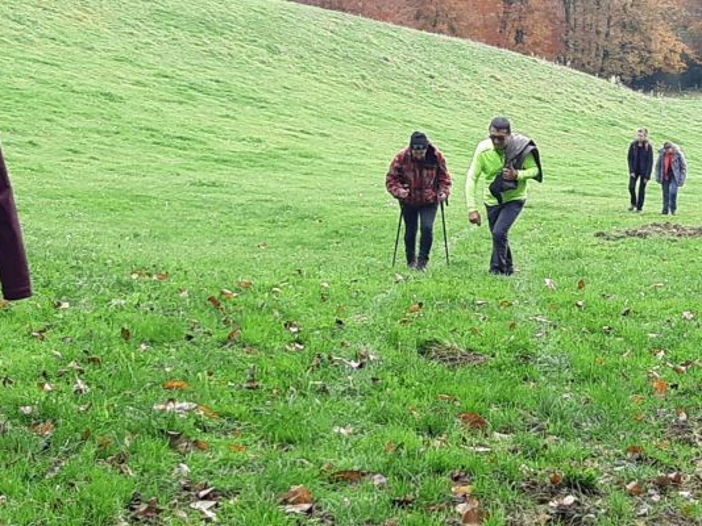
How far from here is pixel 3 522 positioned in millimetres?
5718

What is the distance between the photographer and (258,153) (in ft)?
119

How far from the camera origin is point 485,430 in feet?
24.4

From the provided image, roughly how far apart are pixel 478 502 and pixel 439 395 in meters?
1.93

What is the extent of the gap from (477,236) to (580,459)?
12.3 metres

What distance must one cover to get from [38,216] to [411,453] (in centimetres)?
1549

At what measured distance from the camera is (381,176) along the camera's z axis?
34332mm

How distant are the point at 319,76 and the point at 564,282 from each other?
4033 centimetres

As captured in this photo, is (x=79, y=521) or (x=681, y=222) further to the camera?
(x=681, y=222)

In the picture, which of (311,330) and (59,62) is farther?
(59,62)

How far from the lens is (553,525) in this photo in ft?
19.9

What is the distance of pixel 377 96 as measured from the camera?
172 ft

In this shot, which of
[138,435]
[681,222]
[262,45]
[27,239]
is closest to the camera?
[138,435]

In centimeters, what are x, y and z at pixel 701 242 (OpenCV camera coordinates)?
(472, -27, 1887)

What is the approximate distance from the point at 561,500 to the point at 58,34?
45.5 m

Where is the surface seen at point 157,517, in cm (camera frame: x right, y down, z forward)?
(-79, 105, 596)

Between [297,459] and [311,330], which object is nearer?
[297,459]

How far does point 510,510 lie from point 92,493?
5.85 ft

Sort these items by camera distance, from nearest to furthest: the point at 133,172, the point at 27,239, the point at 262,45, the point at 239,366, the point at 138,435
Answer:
the point at 138,435
the point at 239,366
the point at 27,239
the point at 133,172
the point at 262,45

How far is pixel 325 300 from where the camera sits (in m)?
11.3

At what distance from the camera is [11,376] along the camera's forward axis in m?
7.99

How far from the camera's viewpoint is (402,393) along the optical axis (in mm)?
8073

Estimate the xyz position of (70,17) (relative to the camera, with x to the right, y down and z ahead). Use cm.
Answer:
(-1009, -891, 5270)
